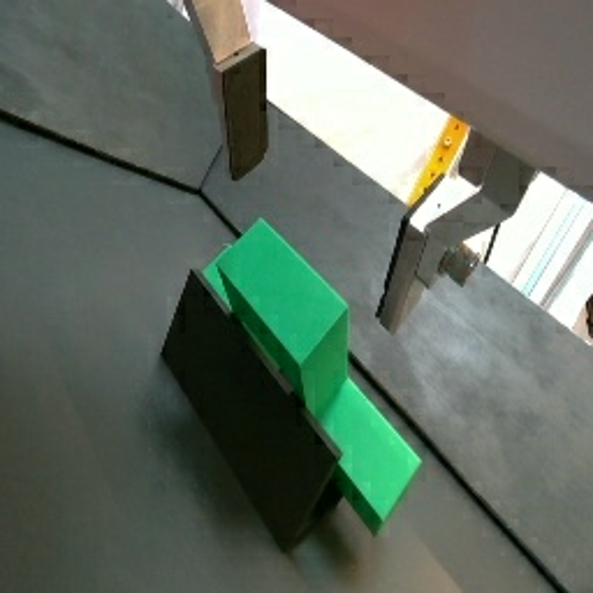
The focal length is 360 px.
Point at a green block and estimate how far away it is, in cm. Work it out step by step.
Position in the image: (297, 318)
Opposite edges: (257, 342), (330, 285)
Size in pixels = √((330 − 257)² + (342 − 285)²) = 93 px
True size ≈ 4.5 cm
Depth = focal length × true size ÷ size in pixels = 360 × 4.5 ÷ 93 = 17.4 cm
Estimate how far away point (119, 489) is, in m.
0.151
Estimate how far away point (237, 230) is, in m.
0.510
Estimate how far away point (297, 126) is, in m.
0.610
